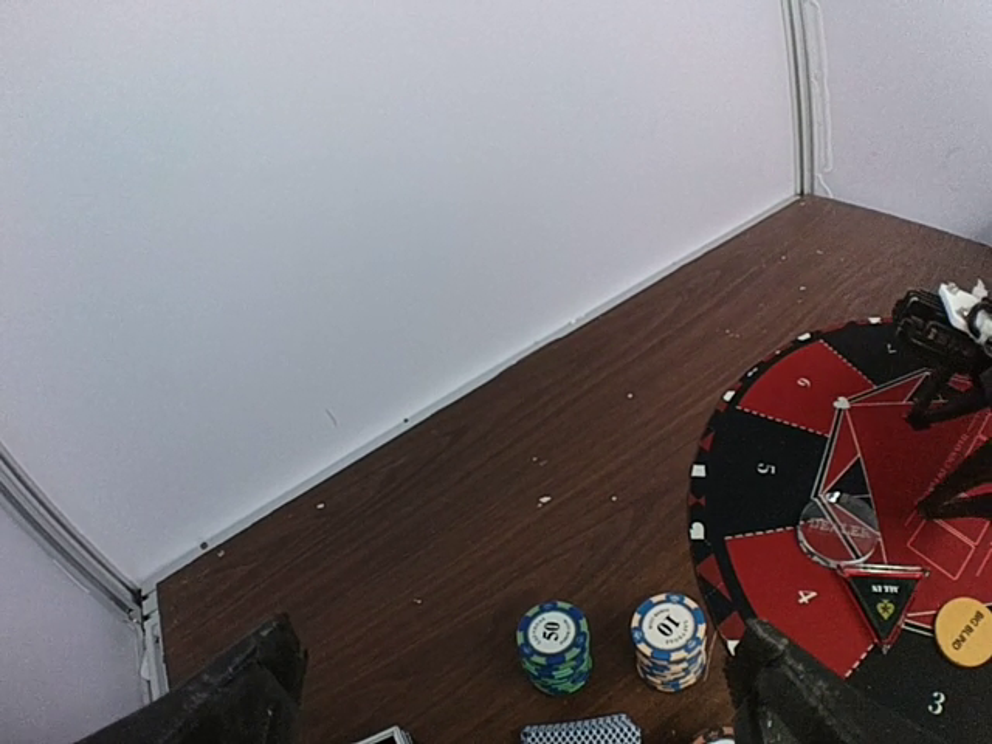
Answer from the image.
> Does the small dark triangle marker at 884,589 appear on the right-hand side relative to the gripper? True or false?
True
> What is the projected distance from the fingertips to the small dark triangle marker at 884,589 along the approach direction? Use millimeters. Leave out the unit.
123
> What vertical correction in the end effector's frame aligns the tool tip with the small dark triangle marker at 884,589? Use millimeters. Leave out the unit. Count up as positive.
-140
